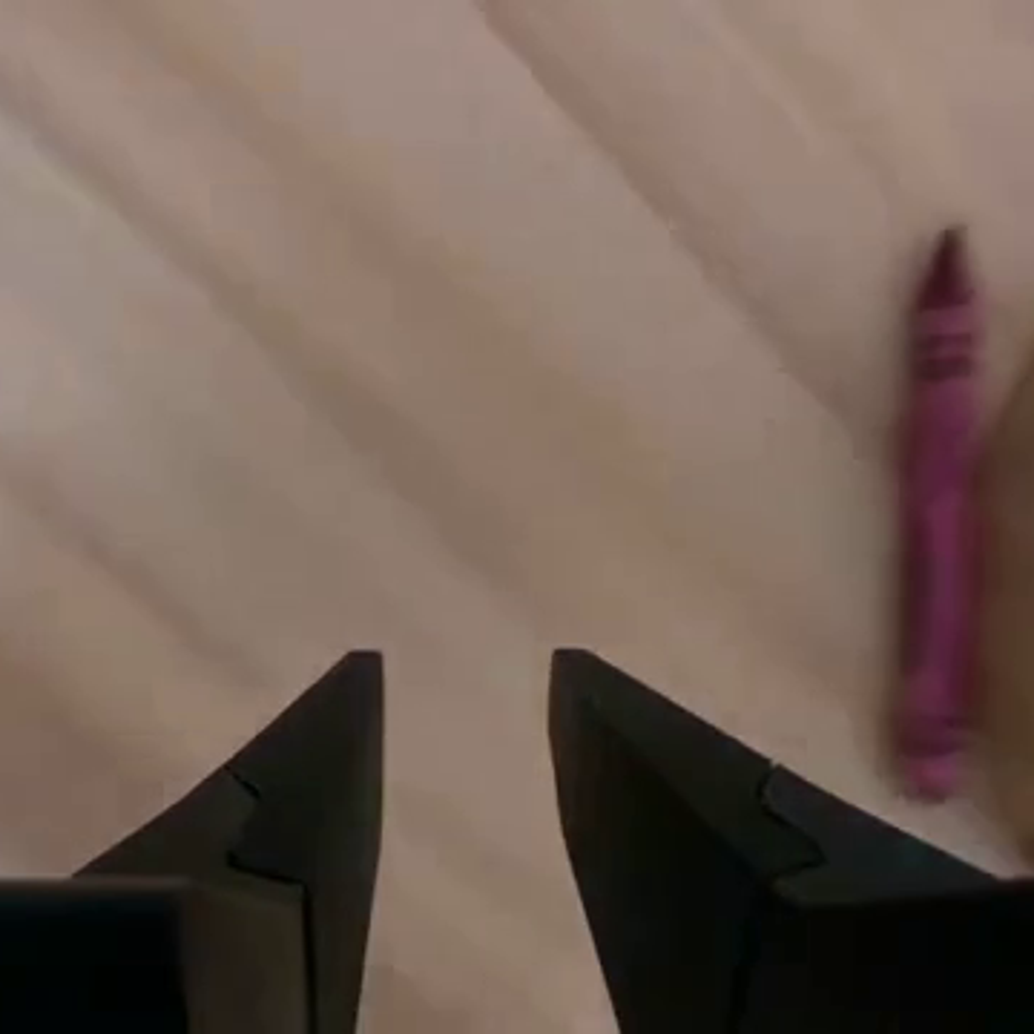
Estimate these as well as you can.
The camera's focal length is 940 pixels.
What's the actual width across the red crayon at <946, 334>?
1.1 centimeters
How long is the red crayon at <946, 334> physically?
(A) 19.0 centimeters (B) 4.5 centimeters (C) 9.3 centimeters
C
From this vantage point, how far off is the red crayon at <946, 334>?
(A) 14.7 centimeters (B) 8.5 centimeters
A
